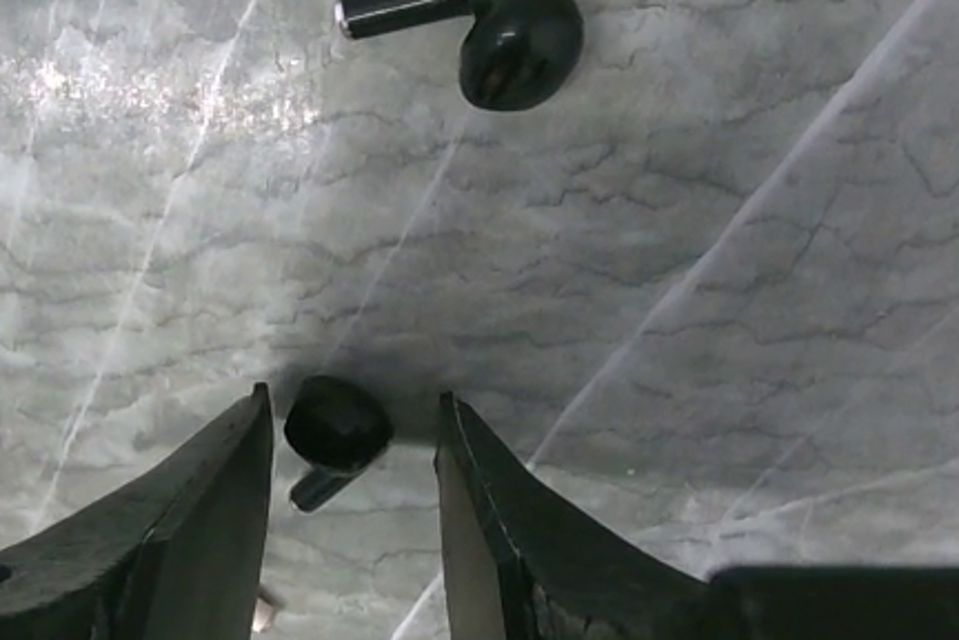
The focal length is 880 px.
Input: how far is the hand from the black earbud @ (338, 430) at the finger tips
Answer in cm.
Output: 0.5 cm
